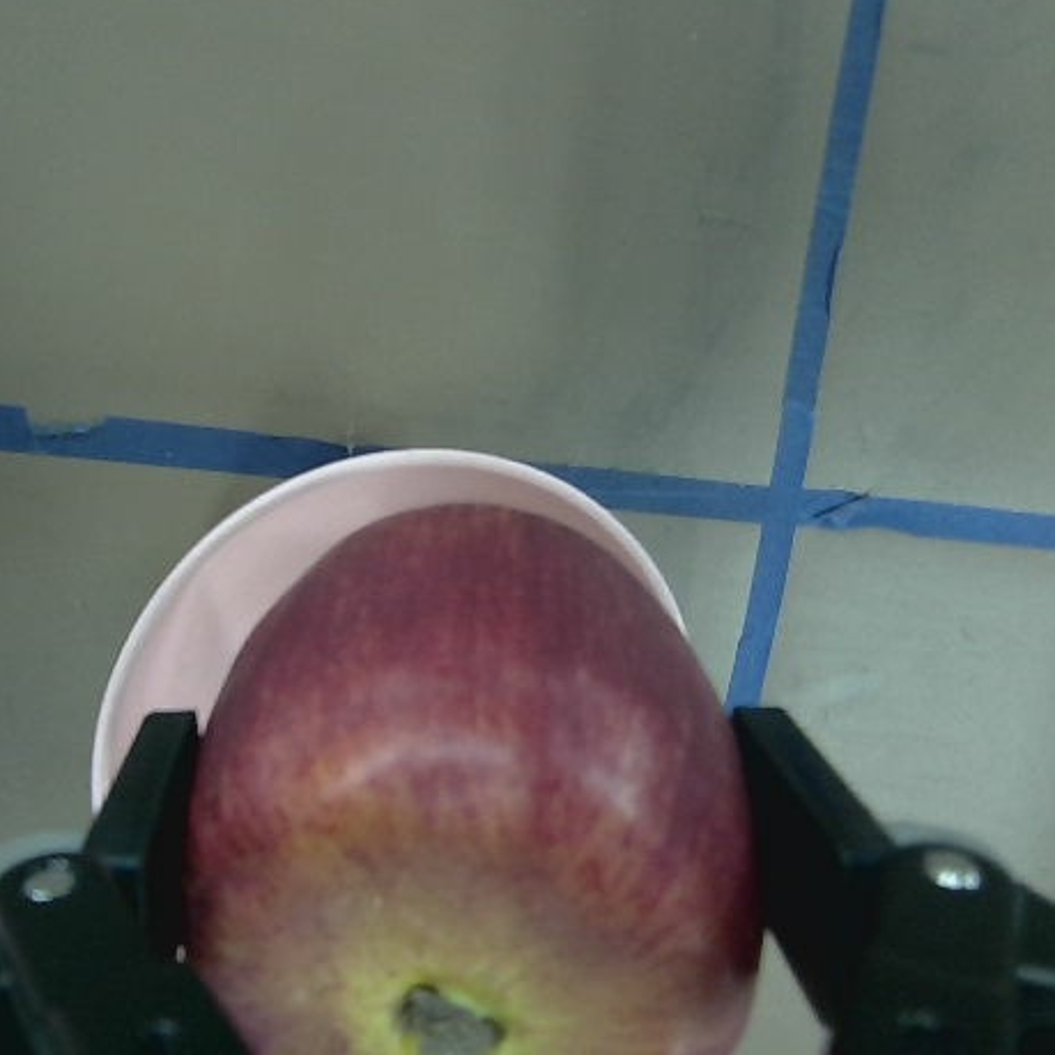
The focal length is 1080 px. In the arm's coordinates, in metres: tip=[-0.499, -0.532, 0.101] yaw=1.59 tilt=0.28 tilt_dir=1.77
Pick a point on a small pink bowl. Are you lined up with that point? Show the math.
Small pink bowl: pixel (185, 642)
Spot straight below the gripper: (461, 759)
Offset right in the image ≈ -0.037 m
Offset up in the image ≈ 0.009 m
Image right, in the arm's axes = (cos(yaw), sin(yaw)) = (cos(1.59), sin(1.59)) = (-0.019, 1.000)
Image up, in the arm's axes = (-sin(yaw), cos(yaw)) = (-1.000, -0.019)
Move = offset right × image right + offset up × image up = -0.037 × (-0.019, 1.000) + 0.009 × (-1.000, -0.019) = (-0.008, -0.037) m
Goal = tip + move = (-0.499, -0.532) + (-0.008, -0.037) = (-0.507, -0.569) m
Distance to move = √((-0.008)² + (-0.037)²) = 0.038 m
Lined up (within 0.02 m)? 0.038 ≥ 0.02, so no
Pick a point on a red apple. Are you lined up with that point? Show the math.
Red apple: pixel (470, 814)
Spot straight below the gripper: (461, 759)
Offset right in the image ≈ -0.013 m
Offset up in the image ≈ 0.012 m (measured parallel to the ground, though from here the point appears below the landing spot)
Image right, in the arm's axes = (cos(yaw), sin(yaw)) = (cos(1.59), sin(1.59)) = (-0.019, 1.000)
Image up, in the arm's axes = (-sin(yaw), cos(yaw)) = (-1.000, -0.019)
Move = offset right × image right + offset up × image up = -0.013 × (-0.019, 1.000) + 0.012 × (-1.000, -0.019) = (-0.012, -0.013) m
Goal = tip + move = (-0.499, -0.532) + (-0.012, -0.013) = (-0.511, -0.545) m
Distance to move = √((-0.012)² + (-0.013)²) = 0.018 m
Lined up (within 0.02 m)? 0.018 < 0.02, so yes
